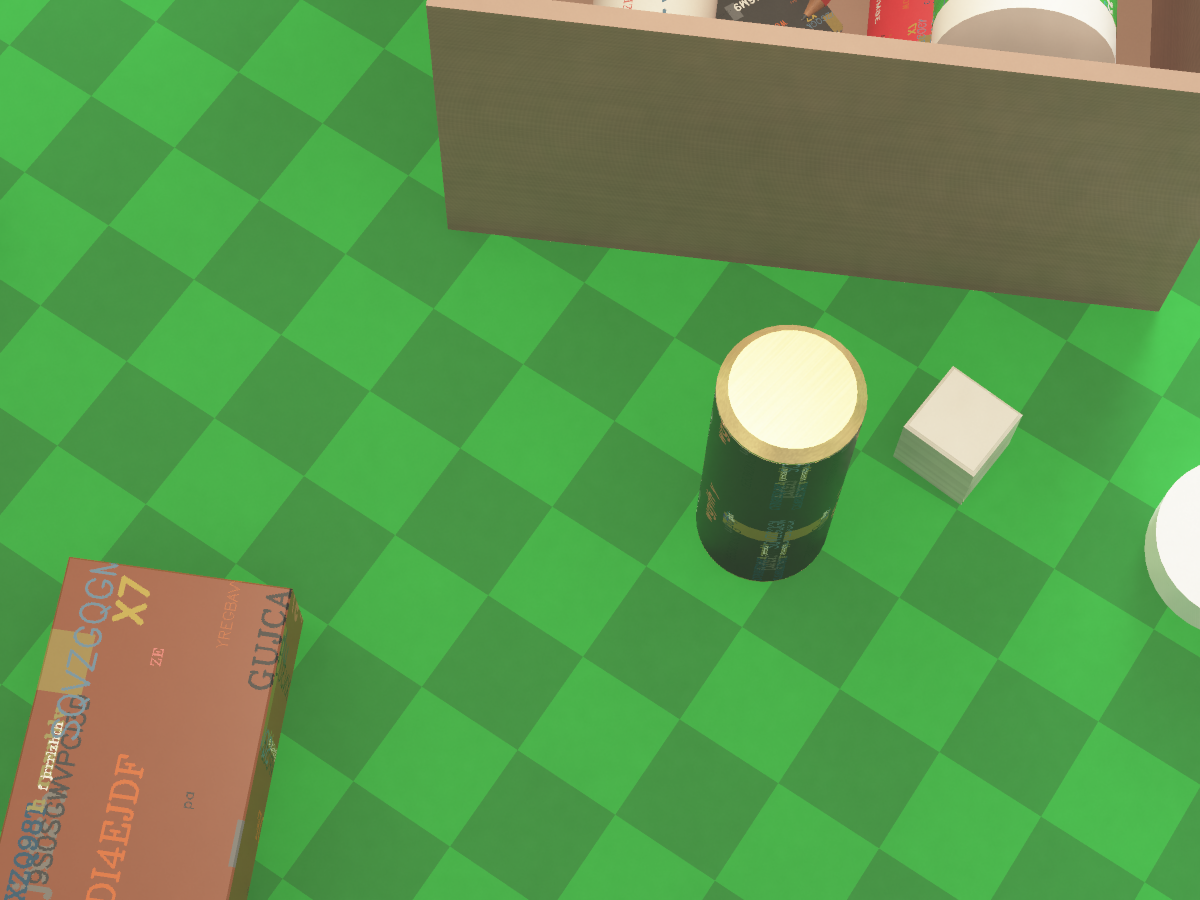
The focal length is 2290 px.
### Which is at less depth: the can at (778,450) or the spot at (1120,54)?
the can at (778,450)

### If I'm looking through this camera, how far away is the block at (957,435)?
roughly 90.0 centimetres

### Find the depth of the spot at (686,151).
roughly 88.4 centimetres

### What's the distance between the block at (957,435) and the spot at (186,621)?
roughly 30.6 centimetres

### How far away does the spot at (954,191) sit from the point where this was shot?
roughly 88.7 centimetres

### How far does the spot at (1058,675) lie from the point of view of this shot?
roughly 89.9 centimetres

